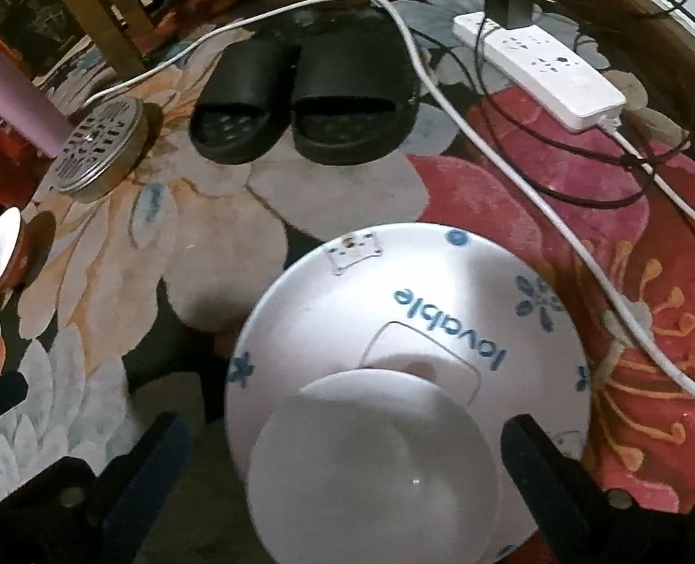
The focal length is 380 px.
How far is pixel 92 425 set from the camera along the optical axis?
25.0 cm

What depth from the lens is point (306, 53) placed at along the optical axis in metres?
0.286

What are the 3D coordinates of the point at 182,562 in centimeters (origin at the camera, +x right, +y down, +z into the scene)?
(-12.3, 20.5, 19.9)

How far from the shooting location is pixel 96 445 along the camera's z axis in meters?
0.242

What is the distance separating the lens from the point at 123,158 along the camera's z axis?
32.6cm

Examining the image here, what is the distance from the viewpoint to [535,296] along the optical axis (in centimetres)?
17.9

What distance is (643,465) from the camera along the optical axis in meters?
0.173

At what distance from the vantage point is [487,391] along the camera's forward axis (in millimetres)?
189

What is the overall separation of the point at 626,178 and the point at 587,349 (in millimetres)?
165

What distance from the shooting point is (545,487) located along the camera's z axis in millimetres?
76

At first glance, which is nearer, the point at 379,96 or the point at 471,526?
the point at 471,526

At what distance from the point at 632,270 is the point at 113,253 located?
0.448 metres

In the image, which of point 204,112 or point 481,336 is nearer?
point 481,336

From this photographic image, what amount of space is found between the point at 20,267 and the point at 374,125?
15.94 inches

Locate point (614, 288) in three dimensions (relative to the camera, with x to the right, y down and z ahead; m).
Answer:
(0.177, 0.000, 0.203)

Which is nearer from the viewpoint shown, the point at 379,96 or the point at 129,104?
the point at 379,96

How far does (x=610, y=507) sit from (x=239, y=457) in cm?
16.4
